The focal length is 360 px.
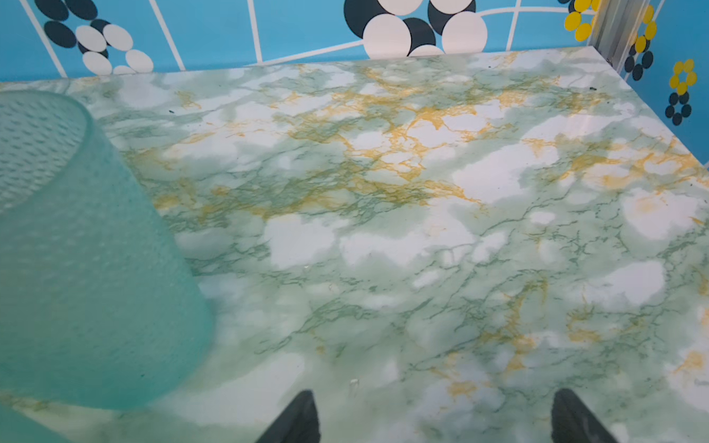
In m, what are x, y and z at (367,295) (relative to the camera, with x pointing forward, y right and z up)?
(0.208, 0.009, -0.040)

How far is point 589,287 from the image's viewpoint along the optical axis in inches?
7.28

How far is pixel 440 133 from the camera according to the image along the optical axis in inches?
11.40

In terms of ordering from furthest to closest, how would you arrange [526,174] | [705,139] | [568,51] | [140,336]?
1. [568,51]
2. [705,139]
3. [526,174]
4. [140,336]

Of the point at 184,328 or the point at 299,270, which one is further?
the point at 299,270

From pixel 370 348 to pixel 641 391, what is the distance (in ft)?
0.441

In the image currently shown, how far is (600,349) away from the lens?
0.538ft

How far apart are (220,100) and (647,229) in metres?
0.366

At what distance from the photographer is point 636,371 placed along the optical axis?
155mm

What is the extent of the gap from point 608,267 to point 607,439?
160mm

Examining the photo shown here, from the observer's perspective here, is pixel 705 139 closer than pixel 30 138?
No

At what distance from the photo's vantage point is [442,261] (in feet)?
0.697

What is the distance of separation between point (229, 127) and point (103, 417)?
8.19 inches

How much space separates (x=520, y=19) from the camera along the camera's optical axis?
1.240ft

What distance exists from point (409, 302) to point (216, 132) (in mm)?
223

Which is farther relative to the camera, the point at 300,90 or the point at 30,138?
the point at 300,90

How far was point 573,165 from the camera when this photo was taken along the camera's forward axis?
244 millimetres

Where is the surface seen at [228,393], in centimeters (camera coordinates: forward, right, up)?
(19.0, -5.7, -7.7)

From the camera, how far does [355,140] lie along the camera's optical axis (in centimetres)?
29.7

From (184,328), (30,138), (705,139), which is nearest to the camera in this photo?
(30,138)

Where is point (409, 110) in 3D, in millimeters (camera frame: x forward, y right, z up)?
(314, 52, 95)

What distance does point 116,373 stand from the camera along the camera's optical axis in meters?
0.166

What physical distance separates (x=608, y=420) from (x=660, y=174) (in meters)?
0.182
